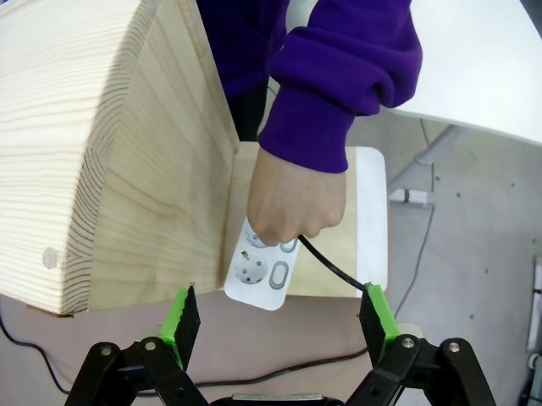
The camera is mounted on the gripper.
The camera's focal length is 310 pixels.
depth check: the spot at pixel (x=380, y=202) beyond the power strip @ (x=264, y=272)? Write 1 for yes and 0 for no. 1
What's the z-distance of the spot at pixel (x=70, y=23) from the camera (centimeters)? 11.6
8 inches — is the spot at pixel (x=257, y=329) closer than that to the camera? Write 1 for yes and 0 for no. 0
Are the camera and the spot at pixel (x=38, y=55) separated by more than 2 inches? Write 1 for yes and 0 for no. 1
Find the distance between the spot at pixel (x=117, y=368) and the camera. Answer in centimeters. 8.5
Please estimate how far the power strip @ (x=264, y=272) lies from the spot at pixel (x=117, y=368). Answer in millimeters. 247
